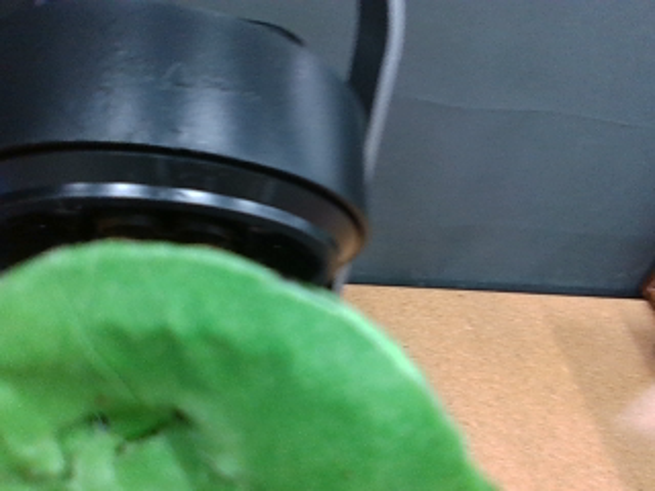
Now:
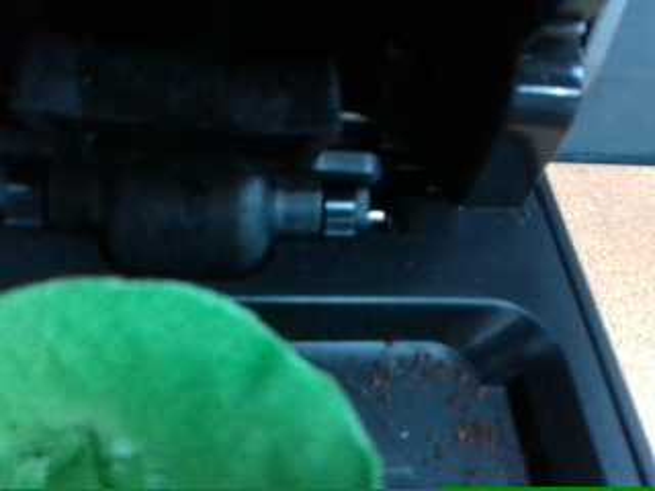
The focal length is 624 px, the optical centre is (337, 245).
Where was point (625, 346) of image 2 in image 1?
[485, 440]
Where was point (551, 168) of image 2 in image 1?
[436, 293]
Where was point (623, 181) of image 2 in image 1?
[493, 304]
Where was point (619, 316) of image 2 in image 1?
[482, 415]
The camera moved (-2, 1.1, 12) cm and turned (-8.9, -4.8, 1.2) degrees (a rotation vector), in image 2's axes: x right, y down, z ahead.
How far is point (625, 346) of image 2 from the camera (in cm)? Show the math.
Match in image 1: (485, 440)
Lens distortion: small
Without the rotation = (485, 440) rotated by (8.9, 4.8, -1.2) degrees = (538, 337)
Parallax in x = 538 - 625 = -87 px
Pixels from centre = 538 - 337 = 201 px
Depth = (focal length × move right - pixels from centre × move ahead) / parallax = (624 × (-2) - 201 × 12) / (-87) = (-1248 - 2412) / (-87) = -3660 / (-87) = 42.1 cm
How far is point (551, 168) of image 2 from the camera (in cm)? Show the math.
Match in image 1: (436, 293)
Lens distortion: small
Without the rotation = (436, 293) rotated by (8.9, 4.8, -1.2) degrees = (491, 193)
Parallax in x = 491 - 551 = -60 px
Pixels from centre = 491 - 337 = 154 px
Depth = (focal length × move right - pixels from centre × move ahead) / parallax = (624 × (-2) - 154 × 12) / (-60) = (-1248 - 1848) / (-60) = -3096 / (-60) = 51.6 cm
